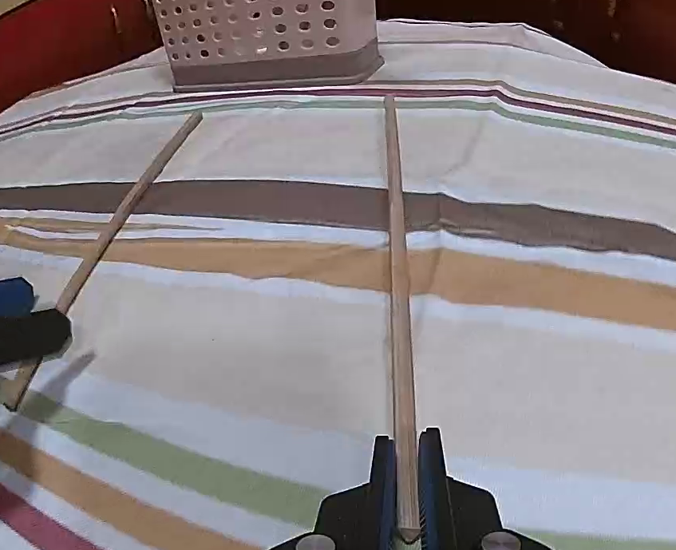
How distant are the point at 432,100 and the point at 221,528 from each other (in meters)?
0.27

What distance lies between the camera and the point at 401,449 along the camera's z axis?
0.412 feet

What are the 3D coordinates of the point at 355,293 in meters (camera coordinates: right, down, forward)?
(0.006, 0.007, 0.179)

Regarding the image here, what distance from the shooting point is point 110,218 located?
0.840 ft

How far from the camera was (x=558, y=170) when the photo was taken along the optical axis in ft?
0.72

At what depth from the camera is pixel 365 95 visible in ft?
1.04

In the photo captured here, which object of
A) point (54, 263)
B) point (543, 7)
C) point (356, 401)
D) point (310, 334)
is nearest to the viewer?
point (356, 401)

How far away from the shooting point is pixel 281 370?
6.22 inches

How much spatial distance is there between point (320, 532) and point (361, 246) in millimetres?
129

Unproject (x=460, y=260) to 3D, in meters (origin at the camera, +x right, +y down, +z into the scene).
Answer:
(0.046, -0.006, 0.182)

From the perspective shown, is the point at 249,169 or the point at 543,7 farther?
the point at 543,7

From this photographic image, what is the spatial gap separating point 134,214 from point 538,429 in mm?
225

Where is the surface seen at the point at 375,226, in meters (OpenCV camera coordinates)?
(0.016, -0.021, 0.206)

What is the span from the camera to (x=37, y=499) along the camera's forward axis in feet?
0.44

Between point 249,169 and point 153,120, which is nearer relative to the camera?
point 249,169

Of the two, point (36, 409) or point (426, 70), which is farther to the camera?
point (426, 70)

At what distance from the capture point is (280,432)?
14.1 cm

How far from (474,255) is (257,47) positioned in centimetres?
25.9

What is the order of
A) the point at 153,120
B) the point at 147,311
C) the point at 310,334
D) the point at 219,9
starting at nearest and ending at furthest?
1. the point at 310,334
2. the point at 147,311
3. the point at 219,9
4. the point at 153,120

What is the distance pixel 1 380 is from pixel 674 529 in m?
0.26

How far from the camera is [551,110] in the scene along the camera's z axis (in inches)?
10.73

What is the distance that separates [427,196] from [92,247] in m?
0.17

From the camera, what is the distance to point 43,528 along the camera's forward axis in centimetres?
12.5
